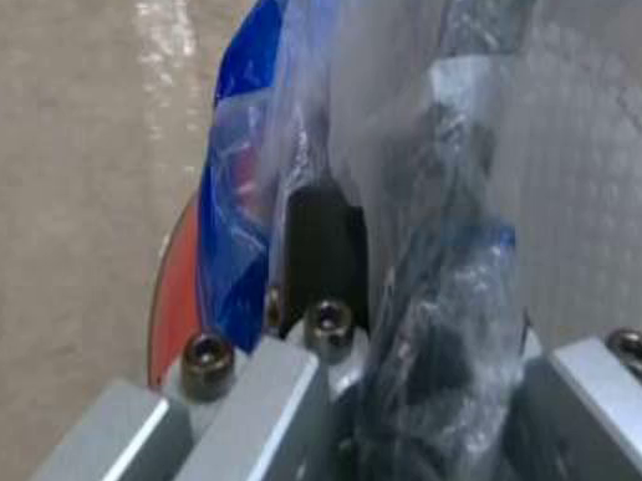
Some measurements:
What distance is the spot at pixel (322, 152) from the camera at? About 5 inches from the camera.
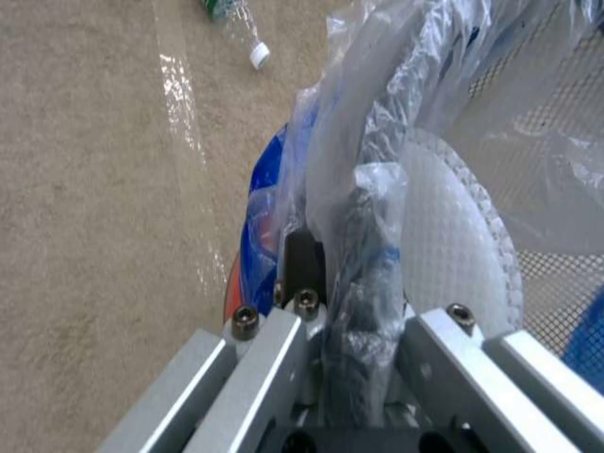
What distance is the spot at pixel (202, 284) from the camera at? About 16 inches from the camera.
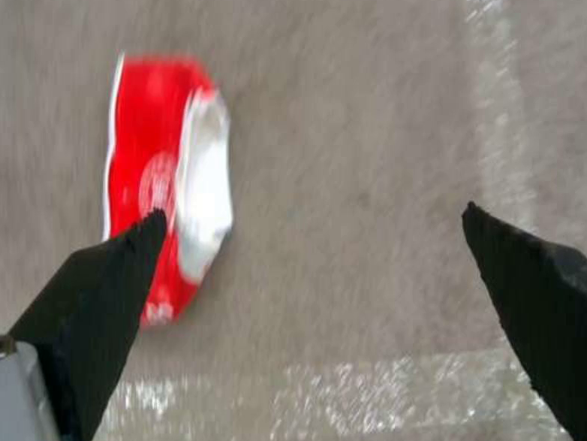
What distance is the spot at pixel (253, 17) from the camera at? About 12 inches from the camera.
